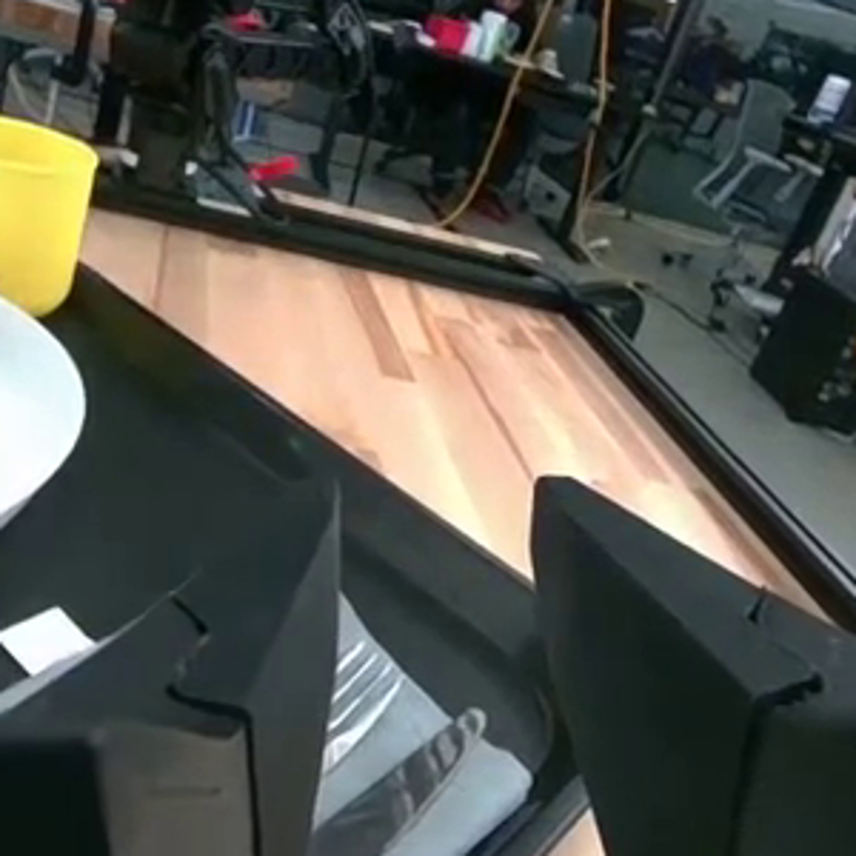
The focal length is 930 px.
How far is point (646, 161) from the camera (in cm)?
471.0
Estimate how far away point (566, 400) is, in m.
0.635
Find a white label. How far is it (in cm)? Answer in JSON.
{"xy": [41, 640], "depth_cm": 30.9}
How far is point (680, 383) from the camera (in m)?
3.299
